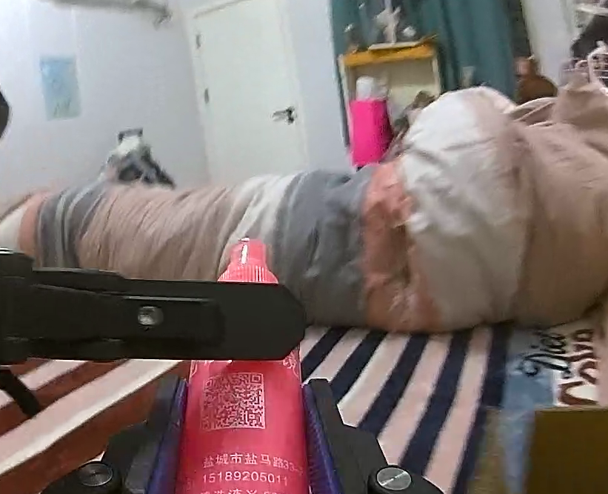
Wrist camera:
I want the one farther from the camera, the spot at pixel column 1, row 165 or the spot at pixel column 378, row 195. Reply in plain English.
The spot at pixel column 1, row 165, it's more distant.

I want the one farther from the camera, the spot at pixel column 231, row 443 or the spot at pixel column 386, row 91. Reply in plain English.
The spot at pixel column 386, row 91, it's more distant.

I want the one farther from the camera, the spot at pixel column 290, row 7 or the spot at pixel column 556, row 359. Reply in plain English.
The spot at pixel column 290, row 7, it's more distant.

